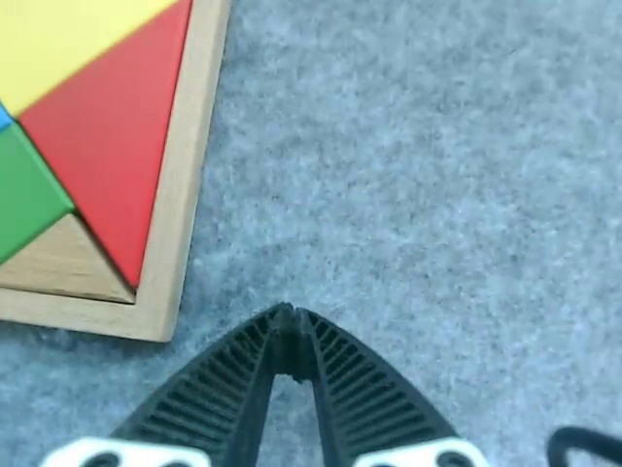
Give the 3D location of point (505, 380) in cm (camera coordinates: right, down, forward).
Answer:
(5.4, 4.3, 12.8)

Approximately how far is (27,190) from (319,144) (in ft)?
0.30

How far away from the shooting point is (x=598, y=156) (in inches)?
5.45

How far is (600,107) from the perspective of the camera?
141 mm

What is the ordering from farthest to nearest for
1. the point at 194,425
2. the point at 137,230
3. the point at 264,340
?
1. the point at 137,230
2. the point at 264,340
3. the point at 194,425

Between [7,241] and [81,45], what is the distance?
0.07 metres

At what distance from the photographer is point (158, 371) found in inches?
5.28

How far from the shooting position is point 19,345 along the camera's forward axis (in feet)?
0.45

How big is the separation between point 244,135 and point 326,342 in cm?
7.4

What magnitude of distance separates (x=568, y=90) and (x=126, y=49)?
14.2 centimetres

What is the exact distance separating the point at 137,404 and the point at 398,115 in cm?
12.1

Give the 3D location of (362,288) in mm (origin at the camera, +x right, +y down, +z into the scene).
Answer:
(13, 17, 135)

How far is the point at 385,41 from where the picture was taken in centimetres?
14.7

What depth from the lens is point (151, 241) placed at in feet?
0.43

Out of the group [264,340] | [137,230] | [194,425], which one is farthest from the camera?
[137,230]

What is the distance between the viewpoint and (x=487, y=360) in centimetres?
12.9

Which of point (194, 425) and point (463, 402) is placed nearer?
point (194, 425)

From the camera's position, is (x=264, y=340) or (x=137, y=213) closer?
(x=264, y=340)

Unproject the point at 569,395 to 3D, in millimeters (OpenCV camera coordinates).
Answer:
(71, 47, 127)

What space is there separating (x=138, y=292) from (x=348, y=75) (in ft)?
0.31

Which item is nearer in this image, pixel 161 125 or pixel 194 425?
pixel 194 425

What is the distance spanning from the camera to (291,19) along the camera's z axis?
0.15 m

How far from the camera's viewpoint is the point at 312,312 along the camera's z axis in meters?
0.12
